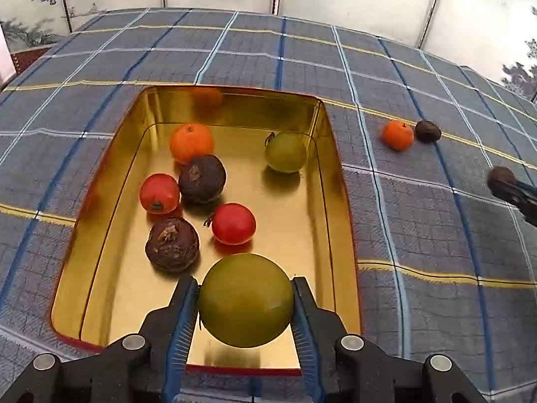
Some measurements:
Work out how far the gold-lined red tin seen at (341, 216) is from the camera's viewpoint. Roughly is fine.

20 centimeters

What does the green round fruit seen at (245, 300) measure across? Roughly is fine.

3 centimeters

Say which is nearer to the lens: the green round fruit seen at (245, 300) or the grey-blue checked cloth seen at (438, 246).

the green round fruit

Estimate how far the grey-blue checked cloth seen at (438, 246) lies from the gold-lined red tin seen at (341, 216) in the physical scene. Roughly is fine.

12 centimeters

